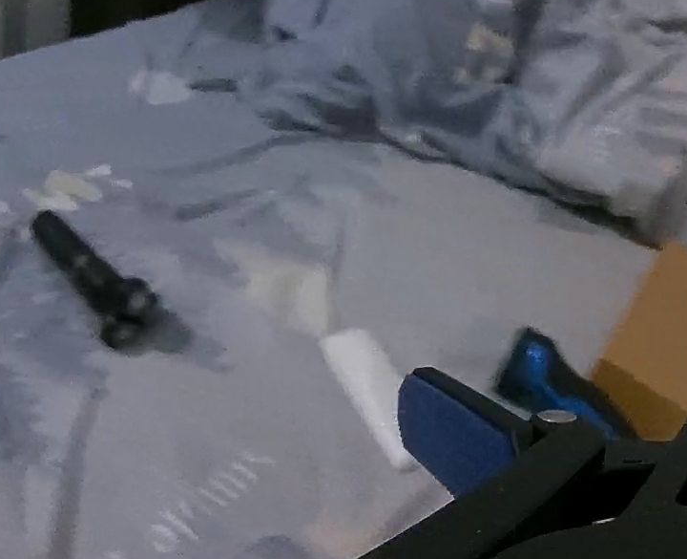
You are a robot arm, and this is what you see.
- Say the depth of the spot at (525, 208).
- about 763 mm
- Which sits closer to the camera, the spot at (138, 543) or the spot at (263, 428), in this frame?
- the spot at (138, 543)
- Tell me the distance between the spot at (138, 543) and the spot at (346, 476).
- about 136 mm
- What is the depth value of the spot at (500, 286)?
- about 642 mm
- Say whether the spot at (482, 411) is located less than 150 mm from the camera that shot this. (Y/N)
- Y
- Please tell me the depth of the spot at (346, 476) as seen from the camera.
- about 441 mm
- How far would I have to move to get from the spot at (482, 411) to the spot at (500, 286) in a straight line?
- about 543 mm
